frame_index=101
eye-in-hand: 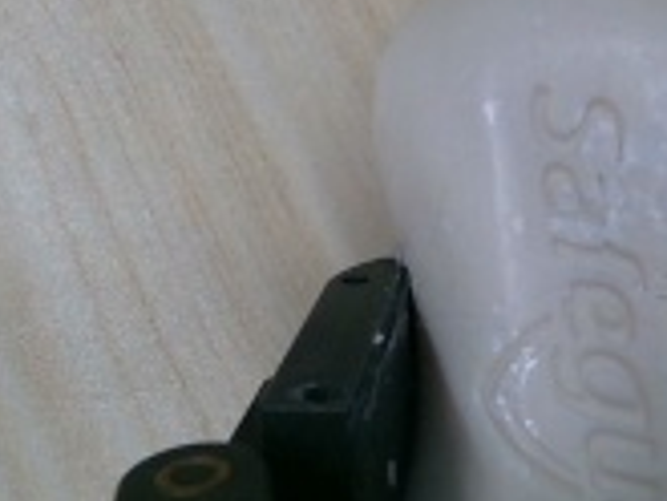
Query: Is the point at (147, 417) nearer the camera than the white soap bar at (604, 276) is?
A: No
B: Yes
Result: A
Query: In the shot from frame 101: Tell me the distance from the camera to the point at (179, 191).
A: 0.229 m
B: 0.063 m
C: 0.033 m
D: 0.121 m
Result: D
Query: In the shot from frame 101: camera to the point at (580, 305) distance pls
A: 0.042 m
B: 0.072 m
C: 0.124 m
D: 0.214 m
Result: B
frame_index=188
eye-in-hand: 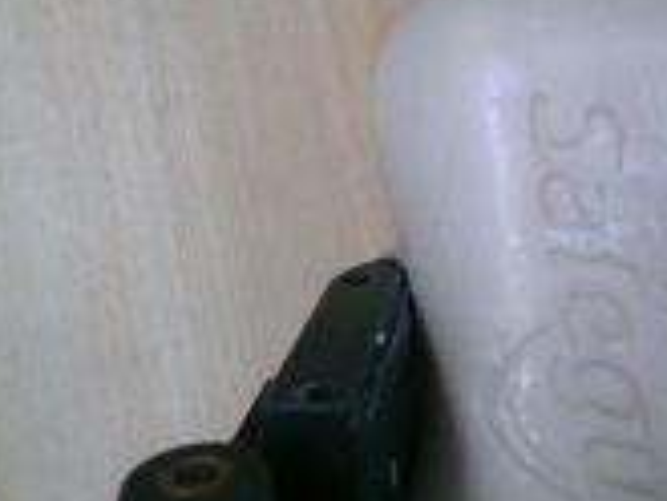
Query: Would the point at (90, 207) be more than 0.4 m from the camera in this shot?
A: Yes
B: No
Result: B
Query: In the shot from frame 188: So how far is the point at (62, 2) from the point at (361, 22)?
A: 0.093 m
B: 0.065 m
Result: B
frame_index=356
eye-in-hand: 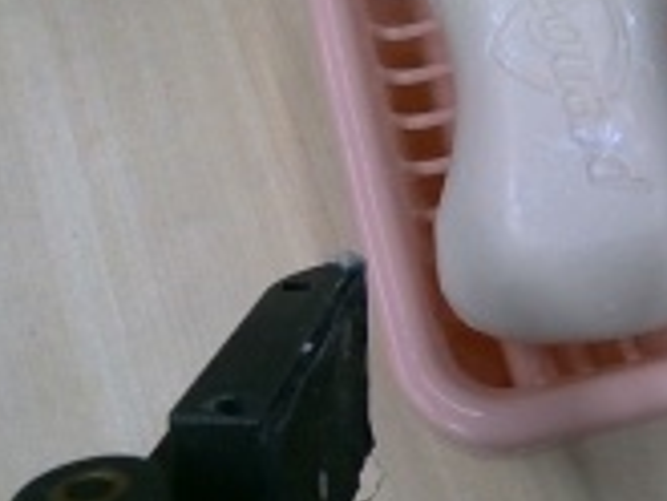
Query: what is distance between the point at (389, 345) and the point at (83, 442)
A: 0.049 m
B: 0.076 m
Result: B
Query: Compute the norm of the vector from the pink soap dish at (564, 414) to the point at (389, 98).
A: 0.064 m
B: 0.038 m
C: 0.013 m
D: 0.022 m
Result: A
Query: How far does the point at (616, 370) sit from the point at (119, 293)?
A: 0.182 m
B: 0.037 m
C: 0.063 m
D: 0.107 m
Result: D
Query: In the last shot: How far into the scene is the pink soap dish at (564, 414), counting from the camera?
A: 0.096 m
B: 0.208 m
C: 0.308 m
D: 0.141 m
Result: D
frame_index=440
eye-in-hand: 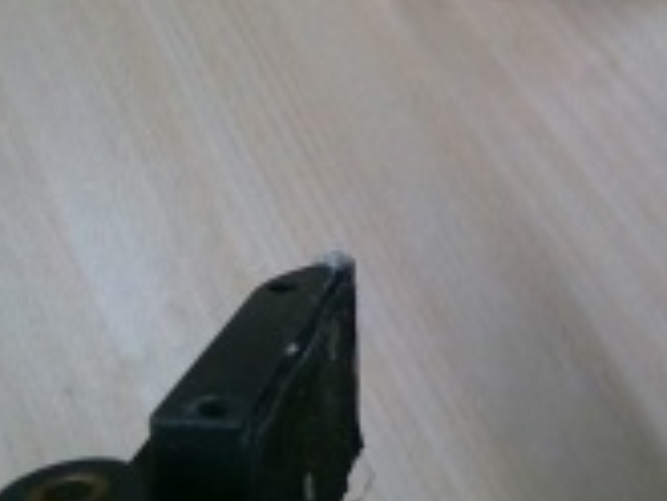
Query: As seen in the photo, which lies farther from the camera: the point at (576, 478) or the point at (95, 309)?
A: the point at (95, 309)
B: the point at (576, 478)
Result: A
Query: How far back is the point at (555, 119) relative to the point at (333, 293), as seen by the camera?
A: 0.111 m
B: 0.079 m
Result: B
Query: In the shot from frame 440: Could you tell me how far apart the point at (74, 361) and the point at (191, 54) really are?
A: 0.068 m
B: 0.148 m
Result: A
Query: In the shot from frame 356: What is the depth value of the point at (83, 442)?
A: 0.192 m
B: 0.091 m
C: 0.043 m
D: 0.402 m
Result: A
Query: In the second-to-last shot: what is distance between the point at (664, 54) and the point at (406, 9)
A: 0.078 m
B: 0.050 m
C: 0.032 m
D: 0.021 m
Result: B
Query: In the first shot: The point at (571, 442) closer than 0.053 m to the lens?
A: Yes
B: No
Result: B
